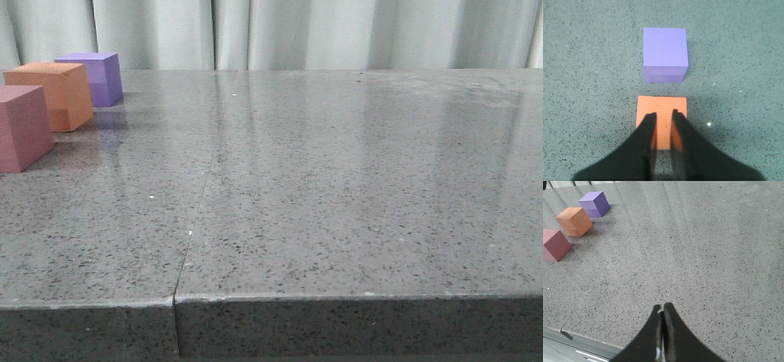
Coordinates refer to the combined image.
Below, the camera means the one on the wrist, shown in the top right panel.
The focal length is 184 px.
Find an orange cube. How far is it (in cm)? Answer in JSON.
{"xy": [663, 103], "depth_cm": 22.5}
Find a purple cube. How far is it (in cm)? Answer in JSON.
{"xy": [665, 52], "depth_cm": 25.2}
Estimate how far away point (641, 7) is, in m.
0.354
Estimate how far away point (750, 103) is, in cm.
29.7
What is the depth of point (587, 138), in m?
0.262
